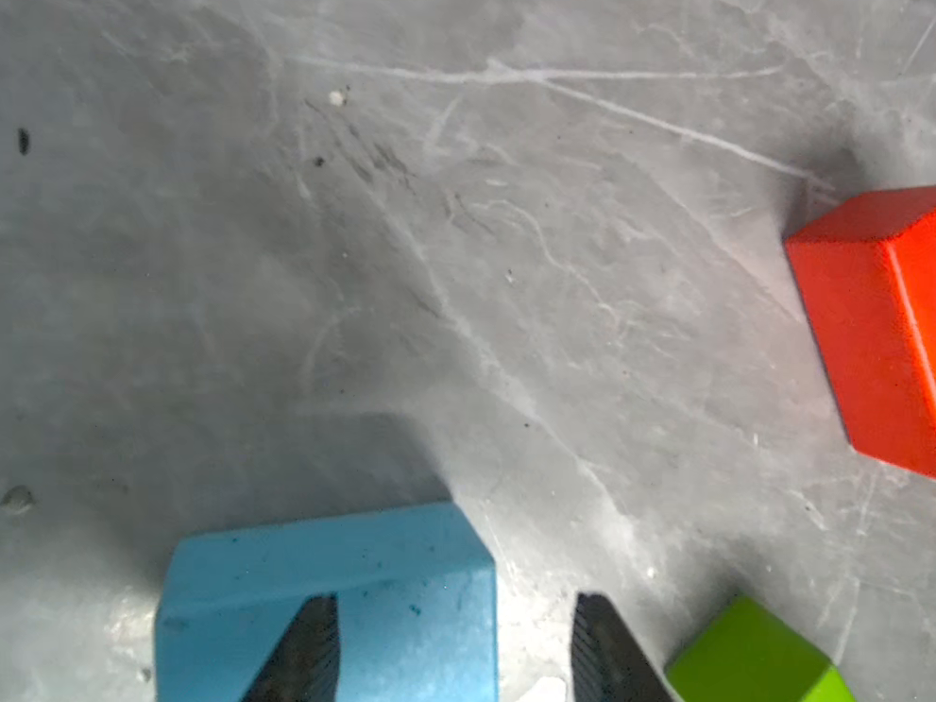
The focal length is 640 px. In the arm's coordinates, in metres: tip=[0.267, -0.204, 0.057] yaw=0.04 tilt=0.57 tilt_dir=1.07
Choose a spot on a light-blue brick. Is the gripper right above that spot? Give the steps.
Light-blue brick: at (404, 566)
Going straight down, the gripper lands at: (447, 572)
Error right in the picture: about -0.007 m
Error up in the picture: about 0.000 m
Picture right, in the arm's axes = (cos(yaw), sin(yaw)) = (cos(0.04), sin(0.04)) = (0.999, 0.040)
Picture up, in the arm's axes = (-sin(yaw), cos(yaw)) = (-0.040, 0.999)
Move = error right * picture right + error up * picture up = -0.007 * (0.999, 0.040) + 0.000 * (-0.040, 0.999) = (-0.007, 0.000) m
Target = tip + move = (0.267, -0.204) + (-0.007, 0.000) = (0.260, -0.204) m
Distance to move = sqrt((-0.007)^2 + 0.000^2) = 0.007 m
Lined up (within 0.02 m)? 0.007 < 0.02, so yes
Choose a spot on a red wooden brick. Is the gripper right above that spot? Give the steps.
Red wooden brick: at (895, 271)
Going straight down, the gripper lands at: (447, 572)
Error right in the picture: about 0.101 m
Error up in the picture: about 0.049 m
Picture right, in the arm's axes = (cos(yaw), sin(yaw)) = (cos(0.04), sin(0.04)) = (0.999, 0.040)
Picture up, in the arm's axes = (-sin(yaw), cos(yaw)) = (-0.040, 0.999)
Move = error right * picture right + error up * picture up = 0.101 * (0.999, 0.040) + 0.049 * (-0.040, 0.999) = (0.099, 0.053) m
Target = tip + move = (0.267, -0.204) + (0.099, 0.053) = (0.366, -0.151) m
Distance to move = sqrt(0.099^2 + 0.053^2) = 0.112 m
Lined up (within 0.02 m)? 0.112 >= 0.02, so no
